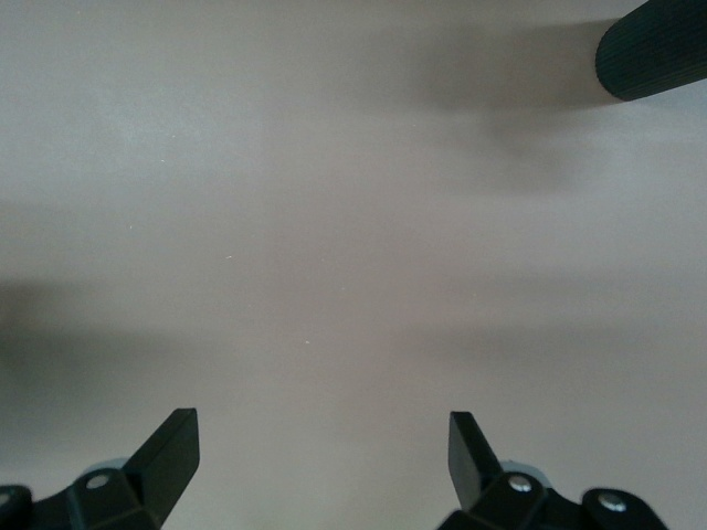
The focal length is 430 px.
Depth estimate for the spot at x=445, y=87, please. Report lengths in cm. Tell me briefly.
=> The spot at x=445, y=87 has a depth from the camera of 51 centimetres.
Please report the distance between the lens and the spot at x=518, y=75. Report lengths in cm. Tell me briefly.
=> From the viewpoint of this photo, the spot at x=518, y=75 is 51 centimetres away.
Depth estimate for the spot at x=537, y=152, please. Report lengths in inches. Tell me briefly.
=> From the viewpoint of this photo, the spot at x=537, y=152 is 21 inches away.
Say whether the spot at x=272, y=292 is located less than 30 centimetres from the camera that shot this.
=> Nope
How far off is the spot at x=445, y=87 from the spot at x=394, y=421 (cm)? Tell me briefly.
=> Straight-line distance, the spot at x=394, y=421 to the spot at x=445, y=87: 44 centimetres.
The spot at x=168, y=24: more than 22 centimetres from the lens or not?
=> Yep
